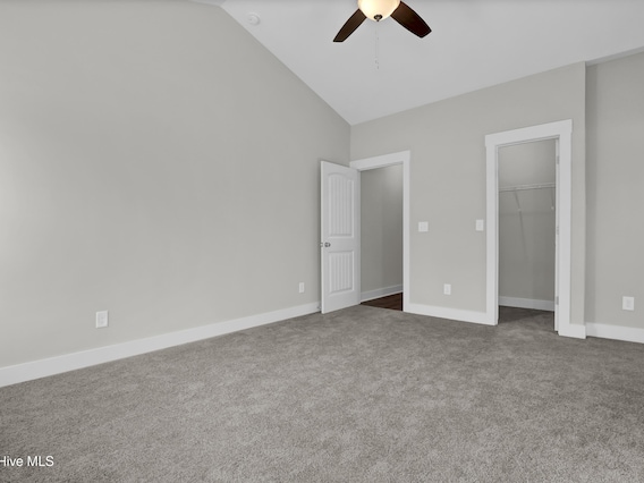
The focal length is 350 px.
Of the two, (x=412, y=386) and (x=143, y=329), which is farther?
(x=143, y=329)

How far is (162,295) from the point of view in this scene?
10.6 feet

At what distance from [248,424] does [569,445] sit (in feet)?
5.32

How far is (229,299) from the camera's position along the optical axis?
148 inches

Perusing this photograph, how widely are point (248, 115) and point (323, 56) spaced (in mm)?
1130

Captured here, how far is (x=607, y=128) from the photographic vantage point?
353cm

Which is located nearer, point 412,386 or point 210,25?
point 412,386

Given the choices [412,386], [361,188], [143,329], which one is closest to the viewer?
[412,386]

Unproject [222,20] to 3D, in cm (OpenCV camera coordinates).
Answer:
(-107, -237, 369)

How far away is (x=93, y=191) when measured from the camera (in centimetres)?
282

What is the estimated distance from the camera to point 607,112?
3.53m

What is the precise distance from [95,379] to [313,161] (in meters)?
3.42

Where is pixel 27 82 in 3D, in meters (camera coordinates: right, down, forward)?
(-2.17, -1.17, 2.50)

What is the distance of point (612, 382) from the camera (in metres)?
2.44

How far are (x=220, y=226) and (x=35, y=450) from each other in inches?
93.0

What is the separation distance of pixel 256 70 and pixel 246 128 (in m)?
0.72

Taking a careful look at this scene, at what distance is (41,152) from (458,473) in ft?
11.0

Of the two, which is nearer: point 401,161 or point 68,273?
point 68,273

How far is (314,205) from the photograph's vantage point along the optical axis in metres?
4.72

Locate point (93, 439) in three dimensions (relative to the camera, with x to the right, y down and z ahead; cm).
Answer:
(-117, 102, 175)

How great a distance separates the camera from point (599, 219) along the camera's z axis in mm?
3579

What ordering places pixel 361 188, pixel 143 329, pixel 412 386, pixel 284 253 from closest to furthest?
pixel 412 386 < pixel 143 329 < pixel 284 253 < pixel 361 188

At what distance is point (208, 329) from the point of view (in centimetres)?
356
